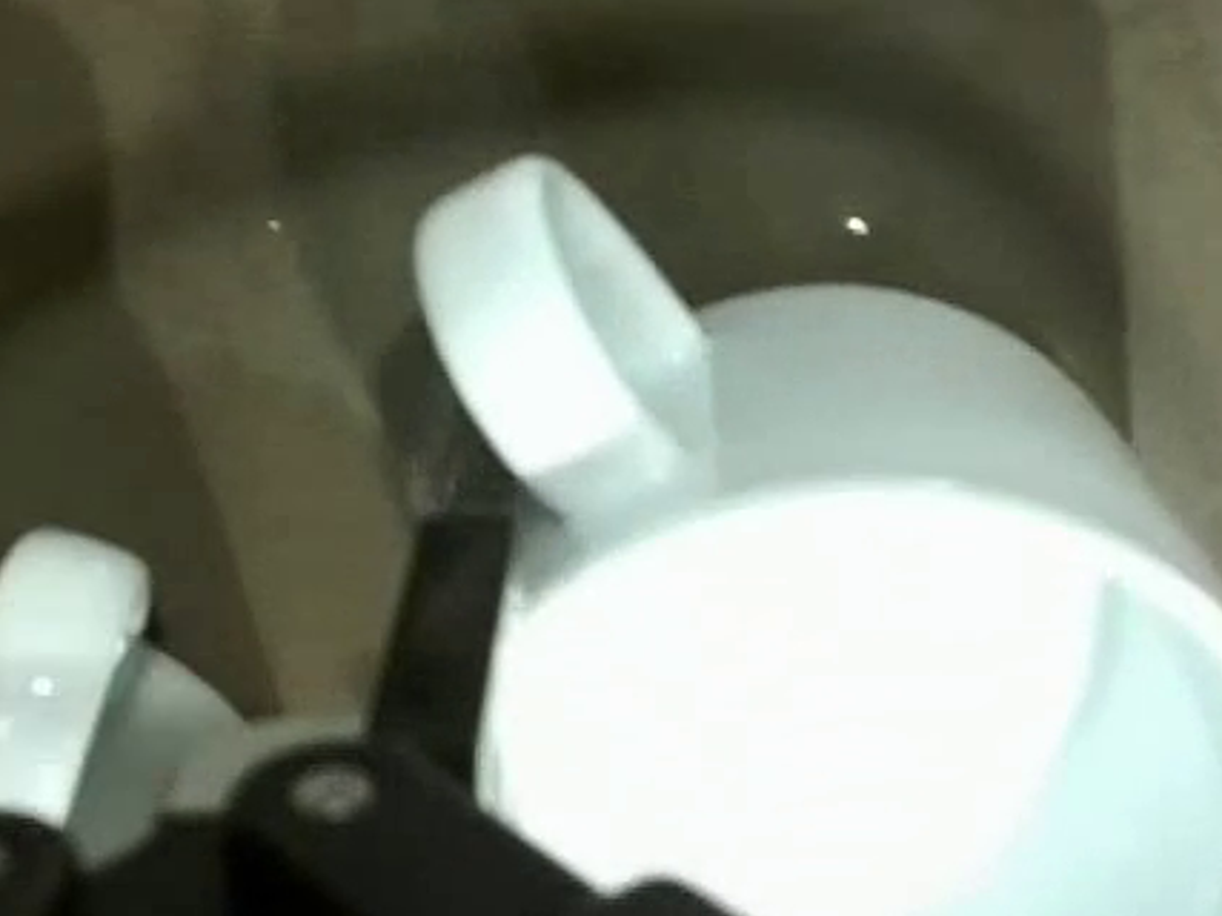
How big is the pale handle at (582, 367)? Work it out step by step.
True size ≈ 3.2 cm
Opposite edges: (455, 189), (668, 487)
Size in pixels = √((668 − 455)² + (487 − 189)²) = 366 px
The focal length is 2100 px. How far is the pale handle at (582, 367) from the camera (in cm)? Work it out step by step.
Distance = focal length × true size / size in pixels = 2100 × 3.2 / 366 = 18.4 cm
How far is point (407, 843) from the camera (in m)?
0.110
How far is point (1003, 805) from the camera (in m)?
0.230
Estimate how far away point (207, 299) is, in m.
0.243
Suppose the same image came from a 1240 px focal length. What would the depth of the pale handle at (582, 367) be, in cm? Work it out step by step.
Distance = focal length × true size / size in pixels = 1240 × 3.2 / 366 = 10.8 cm
